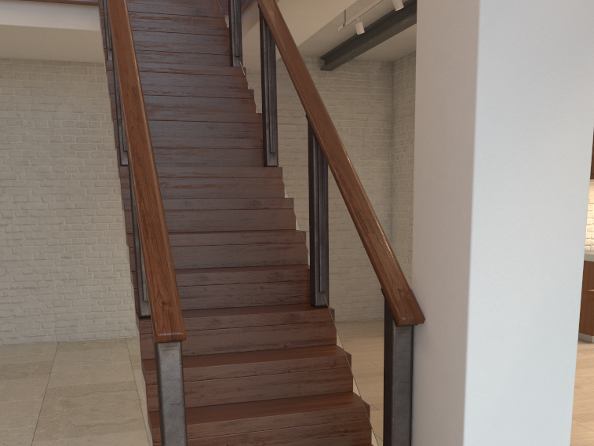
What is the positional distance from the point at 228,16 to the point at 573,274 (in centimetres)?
389

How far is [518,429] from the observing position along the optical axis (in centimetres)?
231

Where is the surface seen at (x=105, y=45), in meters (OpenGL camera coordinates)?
(-1.38, 1.25, -5.39)

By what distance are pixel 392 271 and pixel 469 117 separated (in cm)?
71

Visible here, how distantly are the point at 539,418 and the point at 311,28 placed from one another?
4.46 meters

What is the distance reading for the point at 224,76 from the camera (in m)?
5.38

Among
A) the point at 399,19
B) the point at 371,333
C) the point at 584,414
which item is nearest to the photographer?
the point at 371,333

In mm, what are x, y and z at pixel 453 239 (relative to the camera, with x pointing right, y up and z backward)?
(533, -55, -2352)

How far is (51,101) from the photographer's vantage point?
7422mm

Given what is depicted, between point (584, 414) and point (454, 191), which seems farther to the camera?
point (584, 414)

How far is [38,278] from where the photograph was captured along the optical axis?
7395 millimetres

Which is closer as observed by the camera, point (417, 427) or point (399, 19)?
point (417, 427)

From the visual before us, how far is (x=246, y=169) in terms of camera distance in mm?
4419

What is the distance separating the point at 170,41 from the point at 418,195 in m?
3.69

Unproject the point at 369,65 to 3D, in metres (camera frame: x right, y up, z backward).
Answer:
(0.85, 1.77, -8.35)

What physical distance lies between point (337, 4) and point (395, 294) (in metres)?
3.32

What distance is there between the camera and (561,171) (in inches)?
91.3

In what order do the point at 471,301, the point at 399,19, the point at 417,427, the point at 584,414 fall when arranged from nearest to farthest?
the point at 471,301 < the point at 417,427 < the point at 584,414 < the point at 399,19

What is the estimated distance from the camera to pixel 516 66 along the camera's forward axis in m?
2.26

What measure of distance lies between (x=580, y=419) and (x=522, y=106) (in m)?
2.98

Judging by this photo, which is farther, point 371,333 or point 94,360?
point 94,360

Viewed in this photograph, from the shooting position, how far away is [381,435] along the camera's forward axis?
9.23ft

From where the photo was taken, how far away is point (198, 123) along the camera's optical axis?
4.84m
